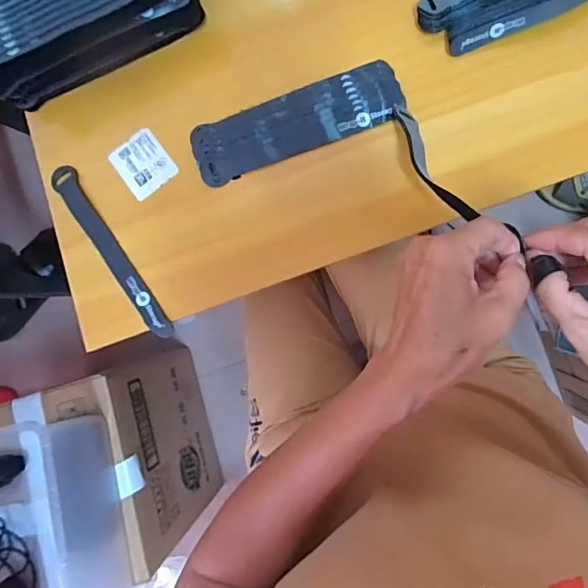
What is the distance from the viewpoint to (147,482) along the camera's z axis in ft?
2.335

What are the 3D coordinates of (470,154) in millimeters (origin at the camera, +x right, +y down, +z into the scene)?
(162, -129, 377)

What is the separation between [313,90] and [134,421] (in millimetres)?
564

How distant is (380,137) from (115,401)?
542mm

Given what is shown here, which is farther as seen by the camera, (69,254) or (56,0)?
(69,254)

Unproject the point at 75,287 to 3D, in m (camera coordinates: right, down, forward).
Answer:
(-0.206, -0.012, 0.450)

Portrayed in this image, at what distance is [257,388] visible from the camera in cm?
52.5

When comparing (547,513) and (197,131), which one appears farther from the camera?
(197,131)

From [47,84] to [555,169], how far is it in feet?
1.580

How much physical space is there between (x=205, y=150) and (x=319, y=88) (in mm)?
123

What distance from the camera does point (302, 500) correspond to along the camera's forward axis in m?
0.298

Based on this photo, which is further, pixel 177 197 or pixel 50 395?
pixel 50 395

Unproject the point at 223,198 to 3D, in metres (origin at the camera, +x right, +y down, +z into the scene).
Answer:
(-0.066, -0.095, 0.423)

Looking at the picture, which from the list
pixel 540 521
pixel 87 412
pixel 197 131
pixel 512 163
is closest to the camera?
pixel 540 521

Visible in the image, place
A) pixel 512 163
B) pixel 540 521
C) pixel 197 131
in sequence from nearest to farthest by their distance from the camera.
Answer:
pixel 540 521, pixel 512 163, pixel 197 131

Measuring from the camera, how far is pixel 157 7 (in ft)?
1.233

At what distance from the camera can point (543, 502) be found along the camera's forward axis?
0.787 ft

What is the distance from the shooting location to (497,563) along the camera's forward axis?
8.76 inches

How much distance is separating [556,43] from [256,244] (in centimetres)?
33.8

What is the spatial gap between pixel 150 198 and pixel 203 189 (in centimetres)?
5.3

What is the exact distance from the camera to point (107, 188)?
1.451ft

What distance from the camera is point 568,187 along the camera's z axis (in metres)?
0.773

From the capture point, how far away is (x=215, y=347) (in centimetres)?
99.1
